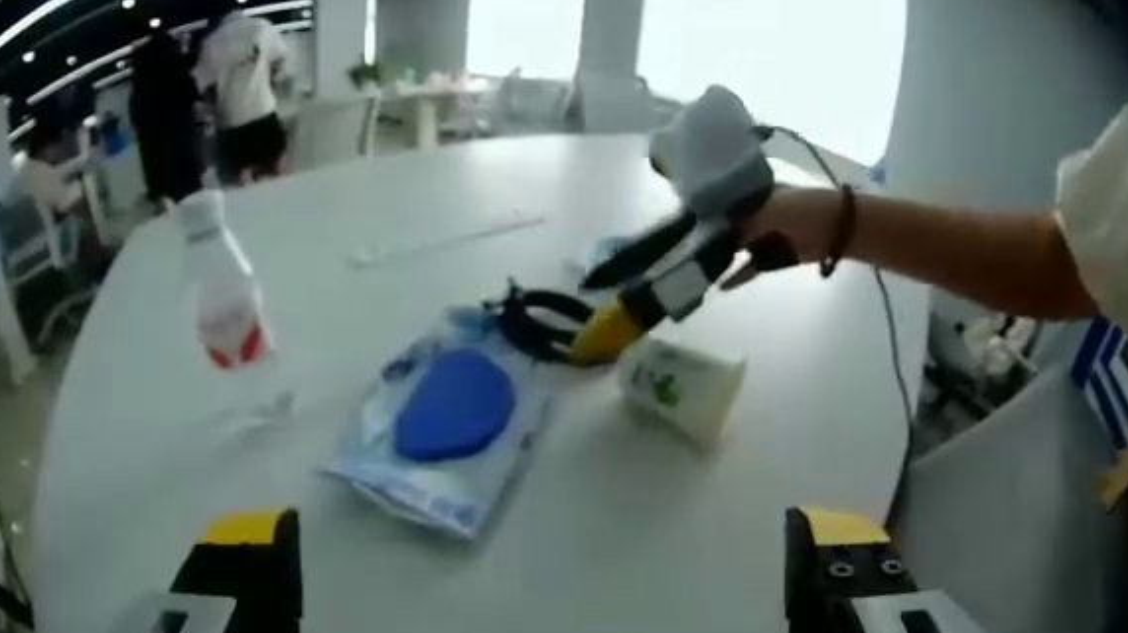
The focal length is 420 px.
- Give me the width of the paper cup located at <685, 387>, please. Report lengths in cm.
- 5.5 cm
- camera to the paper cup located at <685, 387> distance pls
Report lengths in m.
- 0.268 m
